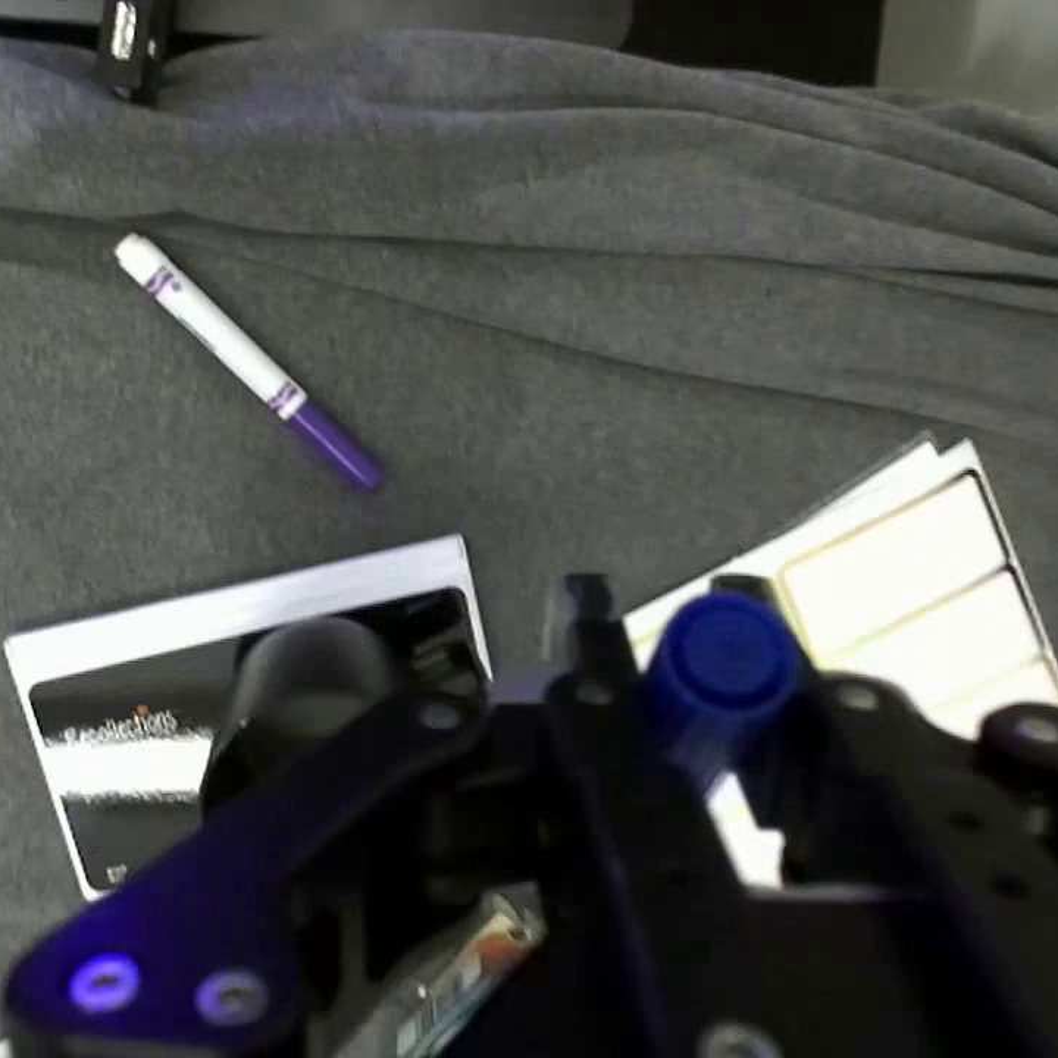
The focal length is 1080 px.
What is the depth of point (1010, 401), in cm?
47.2
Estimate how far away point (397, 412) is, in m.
0.45
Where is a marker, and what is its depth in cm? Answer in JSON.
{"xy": [149, 266], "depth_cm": 41.8}
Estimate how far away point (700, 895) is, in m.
0.09
